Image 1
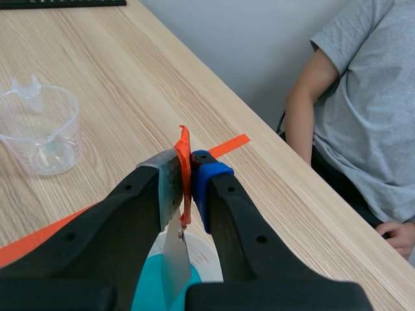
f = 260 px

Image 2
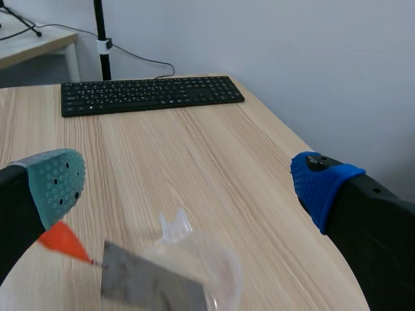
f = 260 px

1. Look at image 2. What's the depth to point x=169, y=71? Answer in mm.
About 808 millimeters.
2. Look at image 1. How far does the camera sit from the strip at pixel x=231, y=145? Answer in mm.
Roughly 448 millimeters from the viewpoint.
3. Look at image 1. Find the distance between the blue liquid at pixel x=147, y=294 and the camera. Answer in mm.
254 millimeters.
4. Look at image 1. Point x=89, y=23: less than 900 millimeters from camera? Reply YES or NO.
YES
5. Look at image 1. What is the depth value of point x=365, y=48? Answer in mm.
It's 620 millimeters away.
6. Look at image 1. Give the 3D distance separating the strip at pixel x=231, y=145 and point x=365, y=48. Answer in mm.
Roughly 459 millimeters in a straight line.
